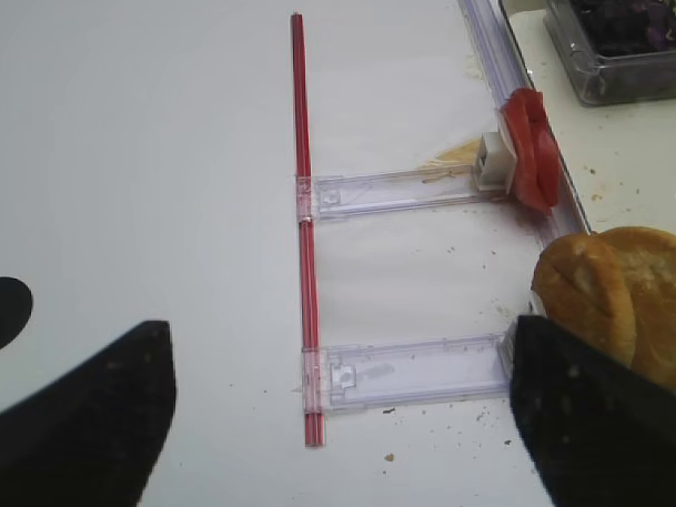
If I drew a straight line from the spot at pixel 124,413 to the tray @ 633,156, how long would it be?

Looks like 0.409 metres.

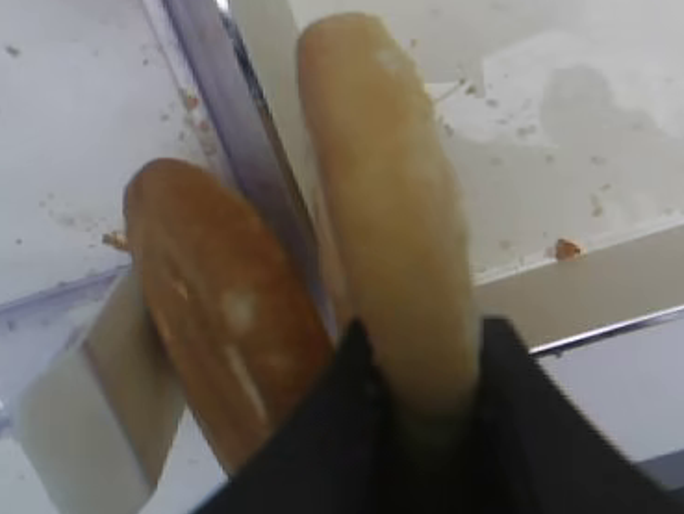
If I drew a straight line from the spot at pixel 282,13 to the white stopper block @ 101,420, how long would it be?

Looks like 0.097 metres.

